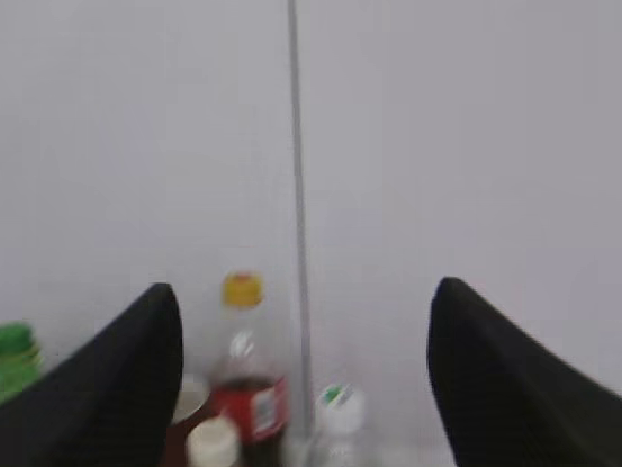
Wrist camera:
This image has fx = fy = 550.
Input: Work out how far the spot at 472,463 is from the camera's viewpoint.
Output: approx. 3.9 in
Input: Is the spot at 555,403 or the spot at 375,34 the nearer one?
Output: the spot at 555,403
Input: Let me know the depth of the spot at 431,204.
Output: approx. 19.7 in
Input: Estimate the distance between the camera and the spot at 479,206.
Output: approx. 19.6 in
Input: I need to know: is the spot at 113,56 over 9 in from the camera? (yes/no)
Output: yes
